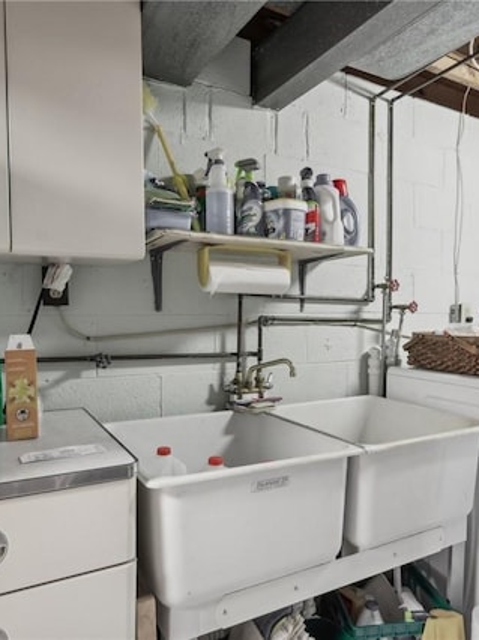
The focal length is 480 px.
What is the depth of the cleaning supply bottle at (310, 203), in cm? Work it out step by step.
Opposite edges: (307, 166), (313, 241)
Real span ≈ 25.6 cm
Span in the image = √((313 − 307)² + (241 − 166)²) = 75 px
Distance = focal length × real span ÷ span in the image = 480 × 25.6 ÷ 75 = 163.8 cm
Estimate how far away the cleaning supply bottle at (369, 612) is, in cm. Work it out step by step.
Opposite edges: (369, 595), (369, 626)
Real span ≈ 10.2 cm
Span in the image = 626 − 595 = 31 px
Distance = focal length × real span ÷ span in the image = 480 × 10.2 ÷ 31 = 157.9 cm
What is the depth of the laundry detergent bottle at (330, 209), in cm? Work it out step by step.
Opposite edges: (323, 173), (334, 245)
Real span ≈ 25.4 cm
Span in the image = √((334 − 323)² + (245 − 173)²) = 73 px
Distance = focal length × real span ÷ span in the image = 480 × 25.4 ÷ 73 = 167.0 cm
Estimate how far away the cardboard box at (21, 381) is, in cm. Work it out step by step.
Opposite edges: (19, 334), (23, 440)
Real span ≈ 25.6 cm
Span in the image = √((23 − 19)² + (440 − 334)²) = 106 px
Distance = focal length × real span ÷ span in the image = 480 × 25.6 ÷ 106 = 115.9 cm
